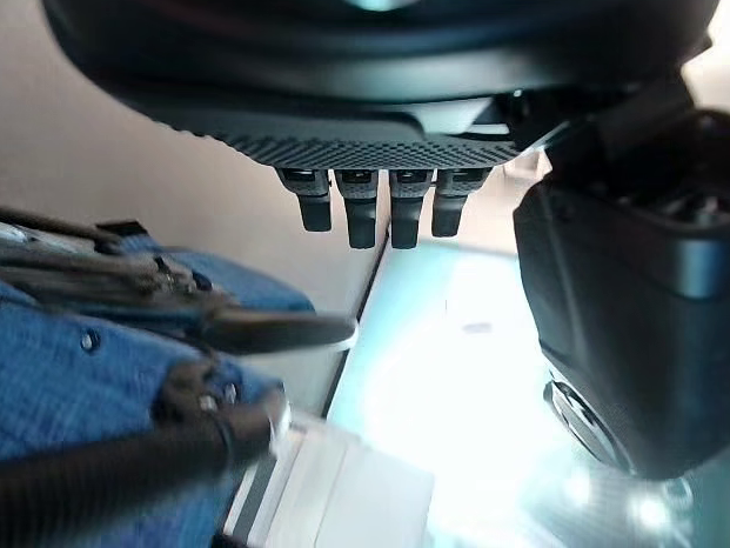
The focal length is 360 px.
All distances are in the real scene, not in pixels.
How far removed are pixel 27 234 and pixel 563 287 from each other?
49.2cm

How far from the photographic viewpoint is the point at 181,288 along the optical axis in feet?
1.114

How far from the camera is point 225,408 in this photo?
0.498 ft

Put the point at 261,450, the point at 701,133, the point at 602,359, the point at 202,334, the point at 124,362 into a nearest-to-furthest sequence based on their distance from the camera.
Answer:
the point at 701,133
the point at 602,359
the point at 261,450
the point at 124,362
the point at 202,334

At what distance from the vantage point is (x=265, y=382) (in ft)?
0.650

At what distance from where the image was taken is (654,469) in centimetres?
6.8

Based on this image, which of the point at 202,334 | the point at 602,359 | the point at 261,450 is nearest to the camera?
the point at 602,359

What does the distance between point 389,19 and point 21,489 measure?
11.6 centimetres

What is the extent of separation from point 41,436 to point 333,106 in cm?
26.0

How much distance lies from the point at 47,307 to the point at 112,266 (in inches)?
2.78

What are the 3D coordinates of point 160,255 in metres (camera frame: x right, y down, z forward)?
(-0.262, -0.023, 0.472)

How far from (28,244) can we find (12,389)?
0.469 ft

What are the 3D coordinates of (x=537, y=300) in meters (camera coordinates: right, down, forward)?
(0.039, 0.006, 0.079)

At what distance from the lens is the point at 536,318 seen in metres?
0.084

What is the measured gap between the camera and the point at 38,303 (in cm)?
26.1

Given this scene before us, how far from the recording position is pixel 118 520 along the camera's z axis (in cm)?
9.5

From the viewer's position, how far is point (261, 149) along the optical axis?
72 mm

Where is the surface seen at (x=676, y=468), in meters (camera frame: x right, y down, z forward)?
(0.060, 0.038, 0.064)

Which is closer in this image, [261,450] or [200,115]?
[200,115]

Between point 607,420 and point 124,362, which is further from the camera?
point 124,362

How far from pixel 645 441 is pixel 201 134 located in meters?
0.099

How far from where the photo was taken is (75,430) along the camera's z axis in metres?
0.204

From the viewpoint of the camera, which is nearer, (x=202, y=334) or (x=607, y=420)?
(x=607, y=420)
